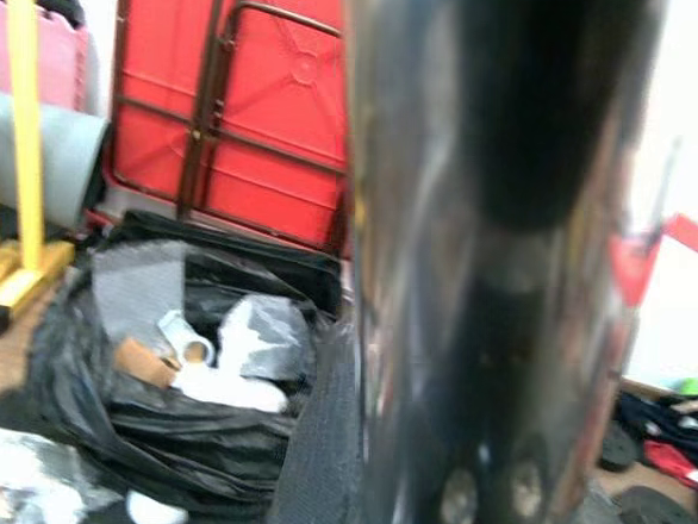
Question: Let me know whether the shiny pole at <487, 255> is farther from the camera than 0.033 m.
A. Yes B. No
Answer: A

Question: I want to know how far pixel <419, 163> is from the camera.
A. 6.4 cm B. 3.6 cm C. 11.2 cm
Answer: A

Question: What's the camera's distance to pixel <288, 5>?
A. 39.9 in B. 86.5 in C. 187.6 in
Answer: A

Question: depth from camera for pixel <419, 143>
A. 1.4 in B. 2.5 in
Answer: B

